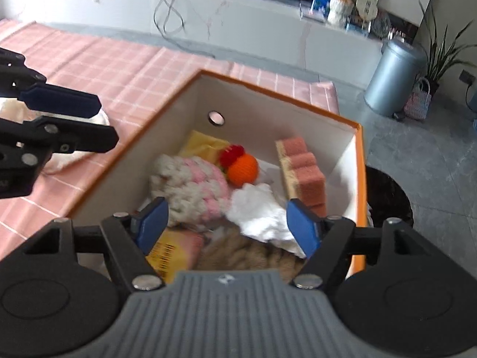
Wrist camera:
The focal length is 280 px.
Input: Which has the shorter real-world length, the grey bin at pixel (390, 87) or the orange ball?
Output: the orange ball
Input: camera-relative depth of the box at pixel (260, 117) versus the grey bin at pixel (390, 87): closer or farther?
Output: closer
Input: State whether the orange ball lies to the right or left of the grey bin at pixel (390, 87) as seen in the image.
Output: left
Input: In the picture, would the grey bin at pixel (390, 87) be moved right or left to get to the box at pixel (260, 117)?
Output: left
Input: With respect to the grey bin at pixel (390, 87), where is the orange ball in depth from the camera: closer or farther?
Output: closer
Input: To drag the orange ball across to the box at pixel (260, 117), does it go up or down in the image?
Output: up
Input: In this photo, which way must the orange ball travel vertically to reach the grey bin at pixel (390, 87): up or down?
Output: up
